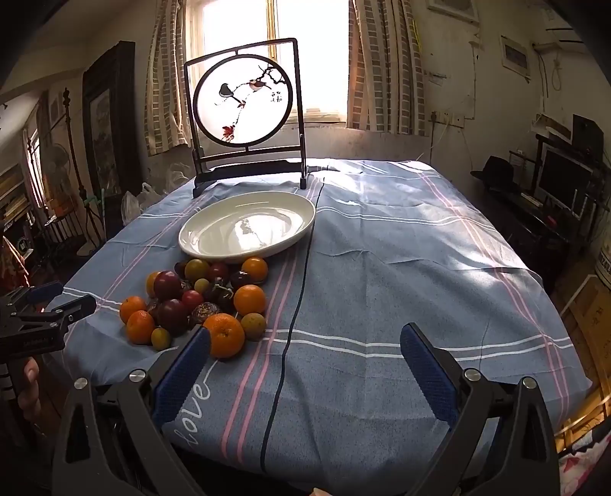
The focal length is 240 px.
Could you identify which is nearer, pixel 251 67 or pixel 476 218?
pixel 476 218

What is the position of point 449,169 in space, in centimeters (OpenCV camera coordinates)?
(85.4, -53.9, 114.8)

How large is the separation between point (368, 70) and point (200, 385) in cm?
126.8

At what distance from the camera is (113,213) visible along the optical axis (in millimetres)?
1346

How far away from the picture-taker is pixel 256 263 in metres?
0.31

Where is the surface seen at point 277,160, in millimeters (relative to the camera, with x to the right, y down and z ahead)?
(-89, -301, 668)

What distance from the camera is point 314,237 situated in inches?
15.72

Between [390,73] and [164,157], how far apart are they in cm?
151.8

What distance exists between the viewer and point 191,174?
4.487 feet

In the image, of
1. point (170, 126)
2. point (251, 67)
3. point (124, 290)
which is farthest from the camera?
point (170, 126)

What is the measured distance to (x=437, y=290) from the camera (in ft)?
0.89

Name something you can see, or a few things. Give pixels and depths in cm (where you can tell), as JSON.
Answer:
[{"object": "orange", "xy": [224, 335], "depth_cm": 20.5}, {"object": "plate", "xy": [248, 228], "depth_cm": 43.6}, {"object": "black cable", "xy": [296, 305]}]

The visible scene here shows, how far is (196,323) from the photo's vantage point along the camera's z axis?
0.23 meters

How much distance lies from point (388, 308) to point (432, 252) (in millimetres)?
149

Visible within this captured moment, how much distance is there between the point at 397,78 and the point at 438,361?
4.163 ft

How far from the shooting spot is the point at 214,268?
1.021 feet

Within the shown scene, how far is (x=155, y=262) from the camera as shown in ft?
1.24

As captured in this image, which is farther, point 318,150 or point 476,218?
point 318,150
